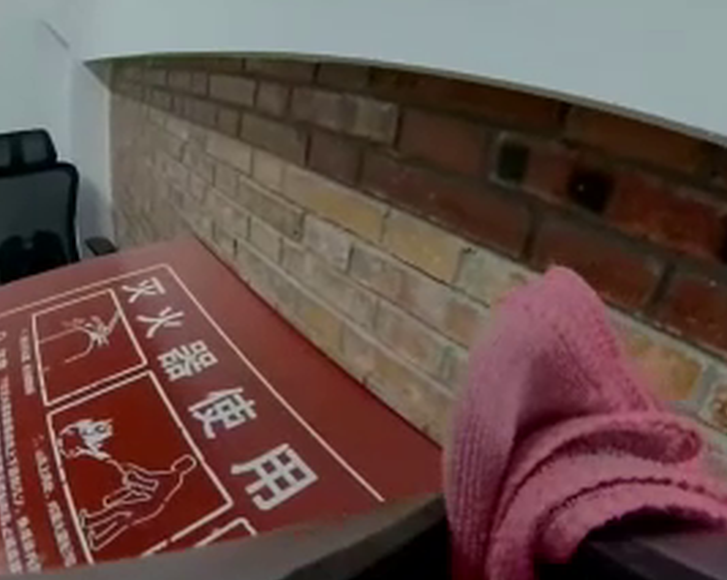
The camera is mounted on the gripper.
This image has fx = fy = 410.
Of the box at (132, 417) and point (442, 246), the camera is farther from point (442, 246).
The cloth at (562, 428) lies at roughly 8 centimetres from the camera.
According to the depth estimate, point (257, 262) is 79 centimetres from the camera.
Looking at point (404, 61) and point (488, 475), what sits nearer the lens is point (488, 475).
